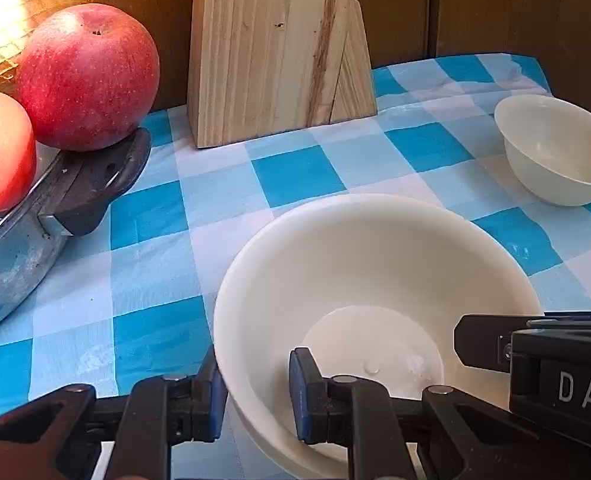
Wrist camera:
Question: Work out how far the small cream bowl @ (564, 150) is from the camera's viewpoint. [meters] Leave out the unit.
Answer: 0.306

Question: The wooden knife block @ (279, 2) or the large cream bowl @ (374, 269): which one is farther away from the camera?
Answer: wooden knife block

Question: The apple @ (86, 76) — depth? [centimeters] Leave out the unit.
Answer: 18.6

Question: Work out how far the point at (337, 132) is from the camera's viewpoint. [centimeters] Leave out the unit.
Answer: 35.2

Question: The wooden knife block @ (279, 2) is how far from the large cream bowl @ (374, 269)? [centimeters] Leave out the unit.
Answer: 20.7

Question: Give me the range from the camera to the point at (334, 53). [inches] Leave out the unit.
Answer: 12.5

